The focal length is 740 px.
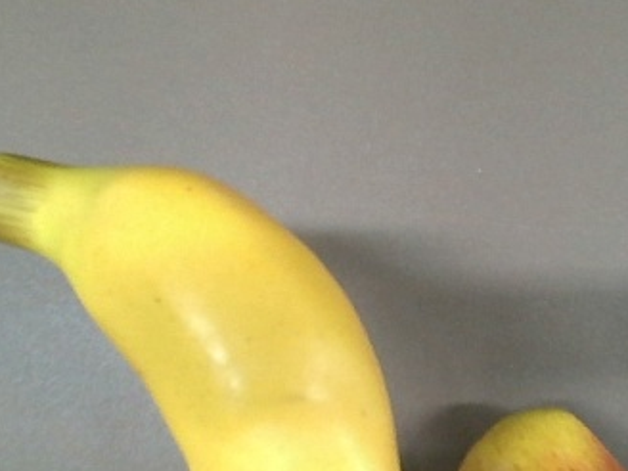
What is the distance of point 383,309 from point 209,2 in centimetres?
12.0

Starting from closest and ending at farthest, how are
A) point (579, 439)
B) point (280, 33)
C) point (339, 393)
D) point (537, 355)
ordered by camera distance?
point (339, 393) → point (579, 439) → point (537, 355) → point (280, 33)

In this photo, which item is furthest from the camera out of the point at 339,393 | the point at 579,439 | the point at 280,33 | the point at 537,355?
the point at 280,33

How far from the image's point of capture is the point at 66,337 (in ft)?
0.828

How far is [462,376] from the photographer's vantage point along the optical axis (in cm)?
23.4

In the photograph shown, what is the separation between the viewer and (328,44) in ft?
0.837

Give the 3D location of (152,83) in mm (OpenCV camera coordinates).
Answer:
(-54, -51, 261)

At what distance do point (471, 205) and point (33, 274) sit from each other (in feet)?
0.488

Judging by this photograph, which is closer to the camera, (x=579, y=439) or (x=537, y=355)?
(x=579, y=439)

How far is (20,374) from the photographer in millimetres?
253

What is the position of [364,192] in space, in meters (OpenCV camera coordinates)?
(0.017, -0.014, 0.247)

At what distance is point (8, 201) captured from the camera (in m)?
0.144

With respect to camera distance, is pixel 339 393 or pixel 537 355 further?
pixel 537 355

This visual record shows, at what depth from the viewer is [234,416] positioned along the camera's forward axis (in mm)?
114

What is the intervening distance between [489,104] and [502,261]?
0.052m

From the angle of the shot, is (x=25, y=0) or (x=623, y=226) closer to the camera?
(x=623, y=226)

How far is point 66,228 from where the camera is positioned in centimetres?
13.7

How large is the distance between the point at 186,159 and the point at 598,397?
0.156 meters

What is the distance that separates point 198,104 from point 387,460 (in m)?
0.169

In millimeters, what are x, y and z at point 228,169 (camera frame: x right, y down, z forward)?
(-28, -22, 253)

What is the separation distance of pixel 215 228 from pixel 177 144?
0.136 m

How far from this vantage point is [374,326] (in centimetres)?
24.0

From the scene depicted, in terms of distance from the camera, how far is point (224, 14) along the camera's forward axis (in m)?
0.261
